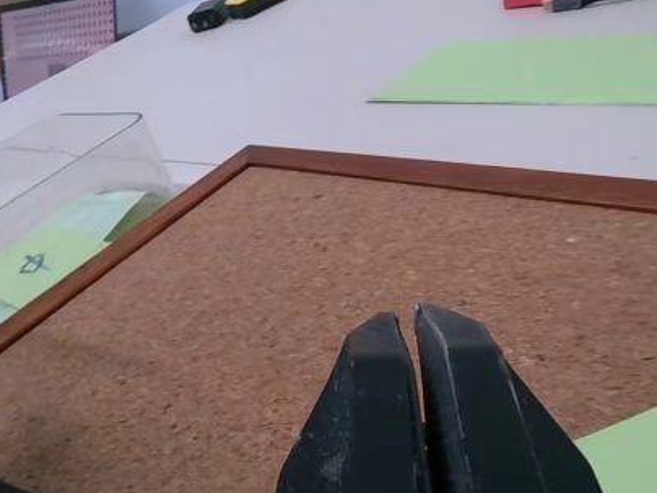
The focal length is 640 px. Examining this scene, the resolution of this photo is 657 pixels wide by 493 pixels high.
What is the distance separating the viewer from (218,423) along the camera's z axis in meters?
0.192

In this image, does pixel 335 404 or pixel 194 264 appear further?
pixel 194 264

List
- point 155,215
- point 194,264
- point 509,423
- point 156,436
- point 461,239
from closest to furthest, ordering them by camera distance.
point 509,423
point 156,436
point 461,239
point 194,264
point 155,215

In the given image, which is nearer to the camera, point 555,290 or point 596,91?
point 555,290

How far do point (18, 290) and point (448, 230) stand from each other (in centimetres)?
21.1

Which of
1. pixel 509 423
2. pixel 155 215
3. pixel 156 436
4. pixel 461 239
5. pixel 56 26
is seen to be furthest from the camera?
pixel 56 26

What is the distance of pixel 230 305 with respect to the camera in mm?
244

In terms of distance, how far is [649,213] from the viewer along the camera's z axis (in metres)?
0.217

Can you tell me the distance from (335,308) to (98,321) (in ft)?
0.345

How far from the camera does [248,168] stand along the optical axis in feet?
1.158

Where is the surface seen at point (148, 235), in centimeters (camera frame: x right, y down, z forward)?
(-8.7, -0.5, 31.2)

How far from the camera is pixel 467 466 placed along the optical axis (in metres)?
0.062

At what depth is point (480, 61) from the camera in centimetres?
42.1

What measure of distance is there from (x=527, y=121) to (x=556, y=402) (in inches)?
7.88

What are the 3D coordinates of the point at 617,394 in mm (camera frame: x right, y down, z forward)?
(74, 38, 160)

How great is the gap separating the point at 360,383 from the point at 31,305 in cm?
25.3

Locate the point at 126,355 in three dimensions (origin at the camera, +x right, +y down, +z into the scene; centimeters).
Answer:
(-7.4, 4.0, 23.6)

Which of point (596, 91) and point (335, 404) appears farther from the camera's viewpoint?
point (596, 91)

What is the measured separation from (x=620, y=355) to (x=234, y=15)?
0.700 meters

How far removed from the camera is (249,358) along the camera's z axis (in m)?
0.214

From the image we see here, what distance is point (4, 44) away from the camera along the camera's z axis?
1239 millimetres

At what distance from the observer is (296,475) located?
6.5 centimetres

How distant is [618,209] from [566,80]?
157 mm
